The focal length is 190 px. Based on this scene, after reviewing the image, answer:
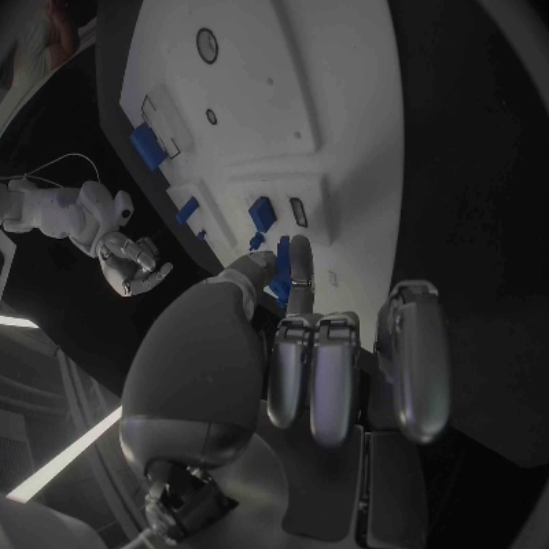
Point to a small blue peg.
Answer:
(283, 269)

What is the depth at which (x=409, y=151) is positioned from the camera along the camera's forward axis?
0.076 meters

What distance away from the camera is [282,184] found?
14.2 centimetres

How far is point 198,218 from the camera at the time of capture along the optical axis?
1.008 ft

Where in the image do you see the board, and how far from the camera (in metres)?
(264, 115), 0.108 metres

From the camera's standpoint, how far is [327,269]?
19.2 centimetres

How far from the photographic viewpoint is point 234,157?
15.4 centimetres

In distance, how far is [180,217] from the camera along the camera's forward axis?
24.5 cm

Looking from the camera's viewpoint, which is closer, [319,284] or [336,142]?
[336,142]

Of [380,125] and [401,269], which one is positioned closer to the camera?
[380,125]

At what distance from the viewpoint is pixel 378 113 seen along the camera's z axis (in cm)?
7.4

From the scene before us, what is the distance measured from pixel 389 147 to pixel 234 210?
0.196 m

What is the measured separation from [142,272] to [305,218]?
37.0cm

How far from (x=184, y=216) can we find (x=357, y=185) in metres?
0.233

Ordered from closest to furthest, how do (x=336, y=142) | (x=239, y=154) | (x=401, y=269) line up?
(x=336, y=142), (x=401, y=269), (x=239, y=154)

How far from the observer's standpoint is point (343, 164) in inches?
4.20

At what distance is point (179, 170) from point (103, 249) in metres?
0.221

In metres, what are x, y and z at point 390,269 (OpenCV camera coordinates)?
(0.093, -0.005, 0.132)

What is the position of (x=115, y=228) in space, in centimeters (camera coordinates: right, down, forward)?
(-34.3, -8.9, 30.8)
